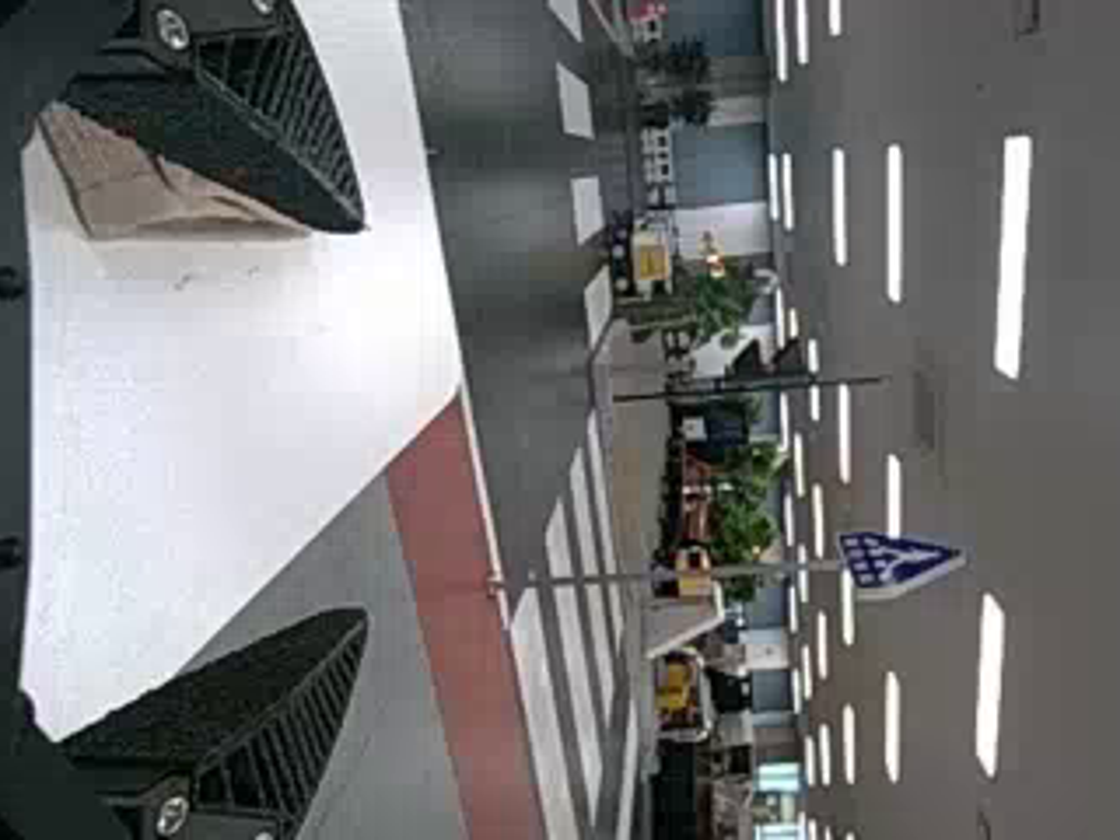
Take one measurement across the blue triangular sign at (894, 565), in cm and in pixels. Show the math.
Real size: about 45.1 cm
Edges: (848, 565), (960, 565)
Size in pixels = 960 - 848 = 112 px
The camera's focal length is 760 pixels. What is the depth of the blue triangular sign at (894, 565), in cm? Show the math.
Distance = focal length * real size / size in pixels = 760 * 45.1 / 112 = 306.0 cm
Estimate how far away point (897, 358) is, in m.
6.699
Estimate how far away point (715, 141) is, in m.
13.685
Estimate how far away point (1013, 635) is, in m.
4.455
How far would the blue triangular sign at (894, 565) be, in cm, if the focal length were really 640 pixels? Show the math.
Distance = focal length * real size / size in pixels = 640 * 45.1 / 112 = 257.7 cm
